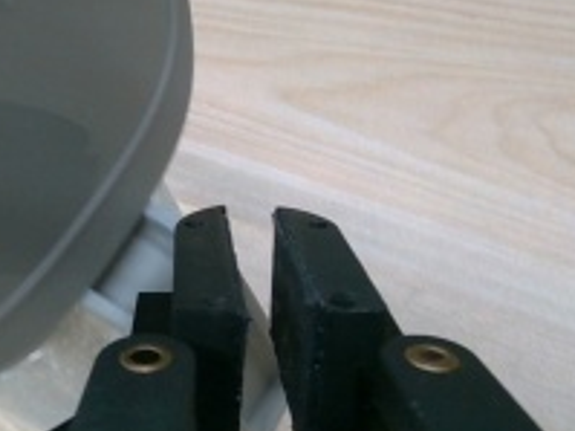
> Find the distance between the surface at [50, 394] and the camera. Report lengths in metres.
0.193 m
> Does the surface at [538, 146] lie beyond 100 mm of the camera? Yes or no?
yes
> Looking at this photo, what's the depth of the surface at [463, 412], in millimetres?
64 mm
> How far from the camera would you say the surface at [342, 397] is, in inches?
3.1 in
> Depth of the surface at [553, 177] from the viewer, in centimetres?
20.5 cm
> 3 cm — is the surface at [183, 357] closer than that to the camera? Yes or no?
no
